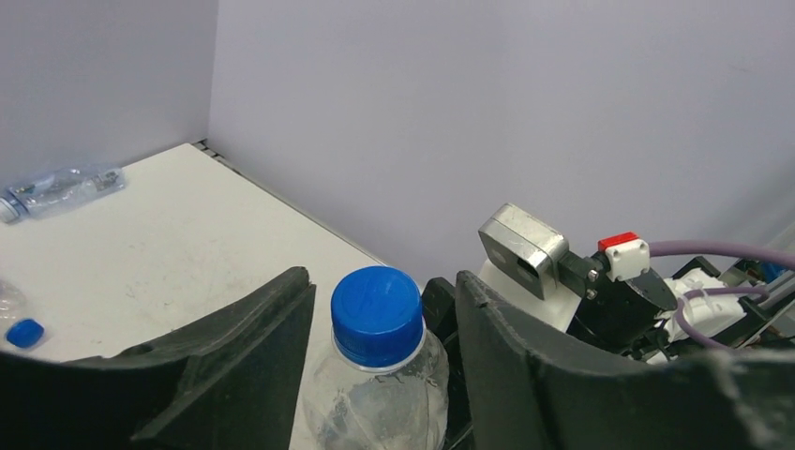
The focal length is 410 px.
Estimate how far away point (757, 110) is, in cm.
51.7
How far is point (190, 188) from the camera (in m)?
0.78
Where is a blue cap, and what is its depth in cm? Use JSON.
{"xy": [376, 305], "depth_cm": 12.9}
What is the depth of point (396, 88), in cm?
69.5
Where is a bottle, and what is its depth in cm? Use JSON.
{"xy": [51, 194], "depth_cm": 63.0}
